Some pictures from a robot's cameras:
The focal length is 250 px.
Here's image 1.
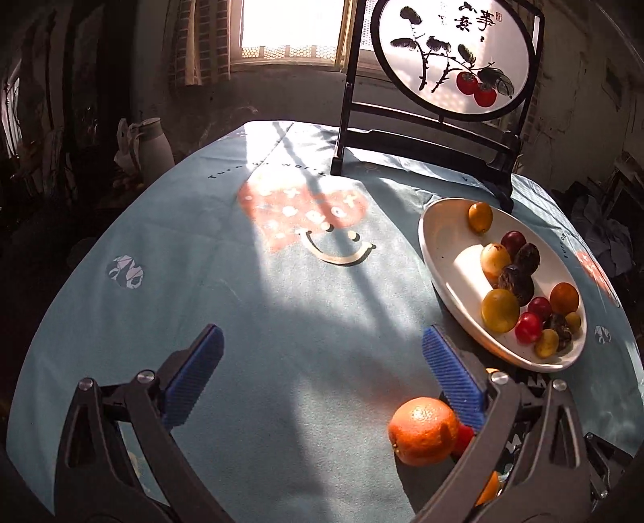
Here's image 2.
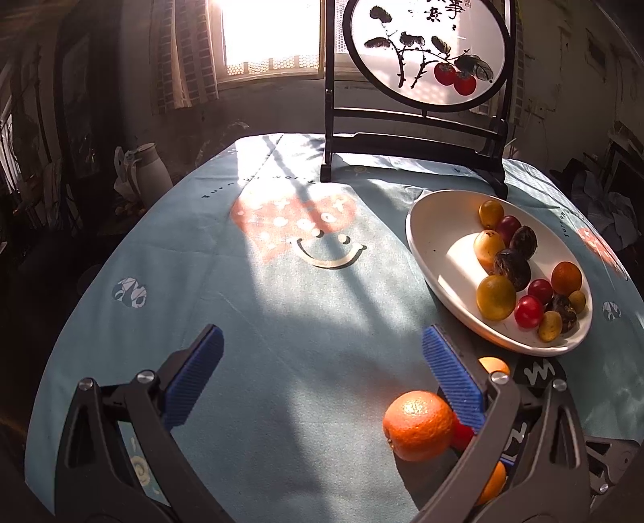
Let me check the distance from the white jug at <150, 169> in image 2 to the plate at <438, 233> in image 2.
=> around 88.9 centimetres
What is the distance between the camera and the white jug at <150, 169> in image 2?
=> around 67.8 centimetres
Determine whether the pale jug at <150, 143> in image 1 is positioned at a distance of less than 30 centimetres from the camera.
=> no
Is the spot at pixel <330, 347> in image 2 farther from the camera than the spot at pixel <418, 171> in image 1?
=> no
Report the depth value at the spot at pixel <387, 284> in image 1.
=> around 22.3 centimetres
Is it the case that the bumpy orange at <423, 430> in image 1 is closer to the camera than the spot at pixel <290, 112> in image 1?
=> yes
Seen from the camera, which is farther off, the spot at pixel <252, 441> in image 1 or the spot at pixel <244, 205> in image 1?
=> the spot at pixel <244, 205> in image 1
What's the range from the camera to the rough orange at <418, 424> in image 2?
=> around 10.0 centimetres
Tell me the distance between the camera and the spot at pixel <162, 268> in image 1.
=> around 19.6 centimetres
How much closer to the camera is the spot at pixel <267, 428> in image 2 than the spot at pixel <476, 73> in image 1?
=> 14.6 centimetres
